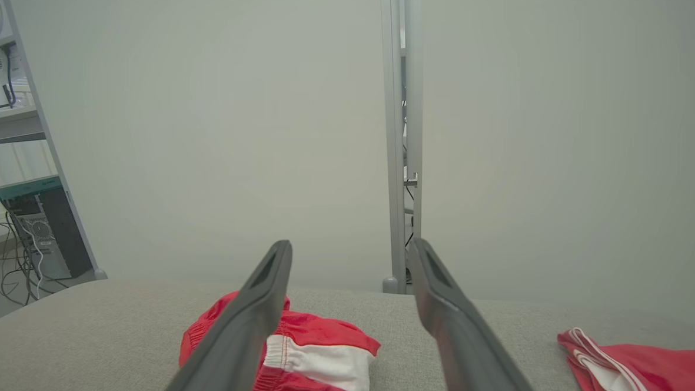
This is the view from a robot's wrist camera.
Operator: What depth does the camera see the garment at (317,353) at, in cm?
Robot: approx. 22.1 cm
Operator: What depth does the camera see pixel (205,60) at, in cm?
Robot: approx. 67.2 cm
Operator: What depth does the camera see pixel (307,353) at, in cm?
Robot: approx. 22.0 cm
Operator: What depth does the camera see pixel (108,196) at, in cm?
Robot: approx. 83.3 cm
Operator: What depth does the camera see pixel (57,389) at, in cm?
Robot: approx. 27.6 cm
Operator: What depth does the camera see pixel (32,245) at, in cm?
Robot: approx. 119.2 cm
